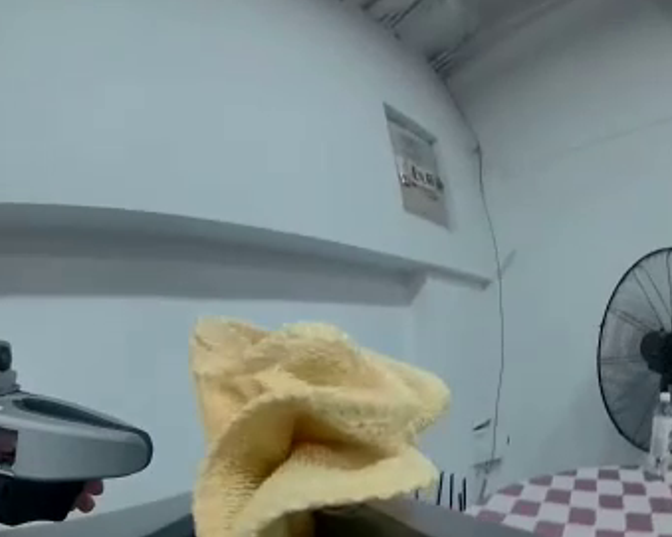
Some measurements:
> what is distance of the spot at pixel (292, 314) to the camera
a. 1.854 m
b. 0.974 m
b.
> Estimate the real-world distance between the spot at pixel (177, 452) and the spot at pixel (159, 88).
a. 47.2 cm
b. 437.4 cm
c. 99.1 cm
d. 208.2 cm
c.
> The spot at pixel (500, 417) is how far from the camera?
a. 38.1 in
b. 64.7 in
b.
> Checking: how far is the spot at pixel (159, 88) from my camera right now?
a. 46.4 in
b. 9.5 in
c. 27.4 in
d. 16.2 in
c.
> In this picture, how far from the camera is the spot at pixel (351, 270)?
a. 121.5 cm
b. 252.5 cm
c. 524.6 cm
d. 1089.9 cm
a.
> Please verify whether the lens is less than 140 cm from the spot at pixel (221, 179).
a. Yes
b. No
a.
